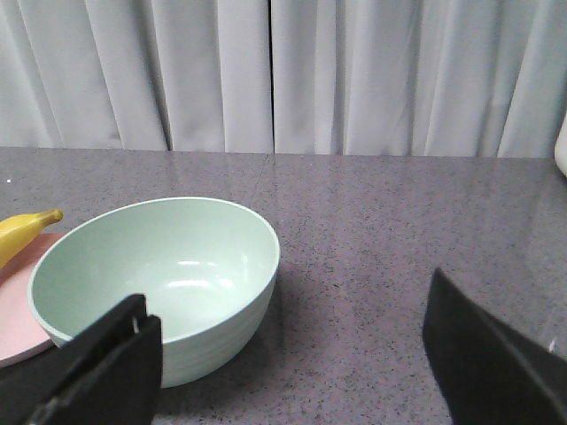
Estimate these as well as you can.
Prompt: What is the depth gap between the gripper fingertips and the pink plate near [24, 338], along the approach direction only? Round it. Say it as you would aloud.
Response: Twenty-four centimetres.

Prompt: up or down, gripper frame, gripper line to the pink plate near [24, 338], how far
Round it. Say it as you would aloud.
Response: Down: nineteen centimetres.

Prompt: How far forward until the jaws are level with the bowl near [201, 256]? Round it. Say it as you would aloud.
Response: Thirty-one centimetres.

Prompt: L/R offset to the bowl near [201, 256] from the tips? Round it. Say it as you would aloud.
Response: Left: nine centimetres.

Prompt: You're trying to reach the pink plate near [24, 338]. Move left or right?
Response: Left.

